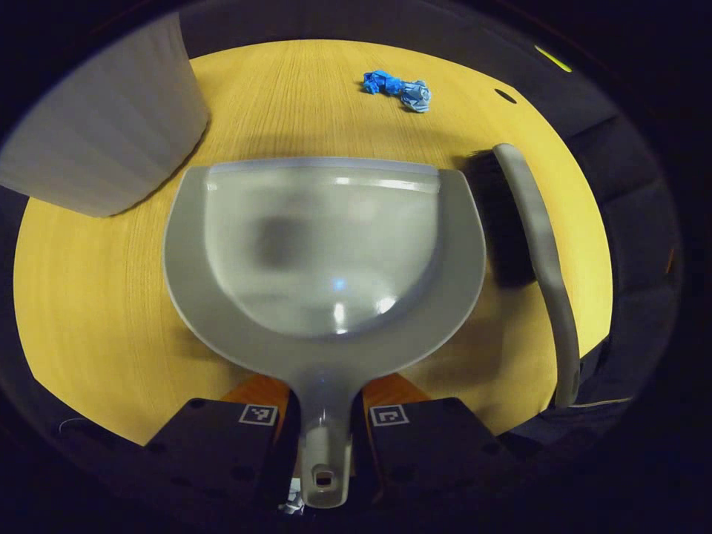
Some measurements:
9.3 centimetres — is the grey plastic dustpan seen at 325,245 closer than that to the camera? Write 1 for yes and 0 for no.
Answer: 0
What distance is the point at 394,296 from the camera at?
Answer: Approx. 15.5 centimetres.
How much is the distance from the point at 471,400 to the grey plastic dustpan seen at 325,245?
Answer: Approx. 20.3 centimetres.
